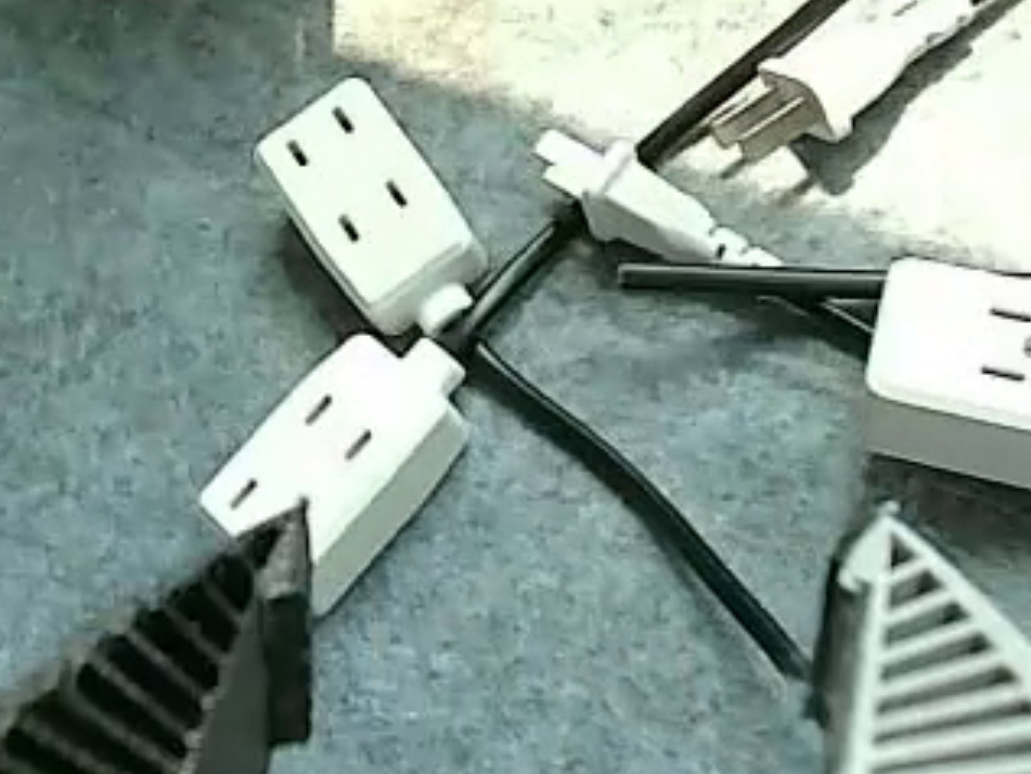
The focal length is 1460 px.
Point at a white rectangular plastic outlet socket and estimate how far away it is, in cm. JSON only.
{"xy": [365, 200], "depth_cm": 30.2}
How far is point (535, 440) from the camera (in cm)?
28.3
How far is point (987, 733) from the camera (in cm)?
9.5
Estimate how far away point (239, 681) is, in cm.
11.1
